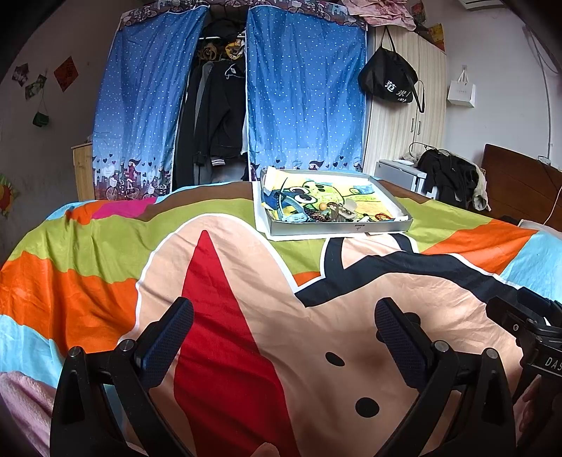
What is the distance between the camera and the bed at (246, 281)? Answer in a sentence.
The camera is separated from the bed at (246, 281) by 0.347 metres.
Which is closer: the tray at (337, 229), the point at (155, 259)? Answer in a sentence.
Of the tray at (337, 229) and the point at (155, 259), the one in front from the camera's view is the point at (155, 259).
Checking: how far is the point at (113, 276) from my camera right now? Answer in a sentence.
The point at (113, 276) has a depth from the camera of 0.304 metres.
